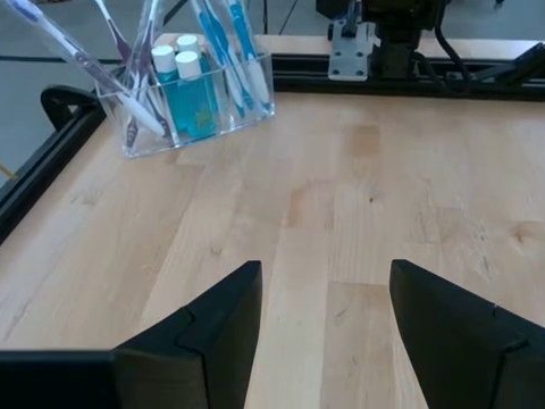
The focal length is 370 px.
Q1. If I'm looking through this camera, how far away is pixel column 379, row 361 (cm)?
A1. 24.6 cm

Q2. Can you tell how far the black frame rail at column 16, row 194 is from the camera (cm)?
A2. 36.2 cm

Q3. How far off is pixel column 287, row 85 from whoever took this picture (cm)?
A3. 48.7 cm

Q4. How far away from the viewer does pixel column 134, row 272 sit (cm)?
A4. 31.2 cm

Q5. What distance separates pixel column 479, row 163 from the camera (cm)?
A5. 37.0 cm

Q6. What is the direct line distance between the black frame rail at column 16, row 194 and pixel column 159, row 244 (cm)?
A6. 15.6 cm

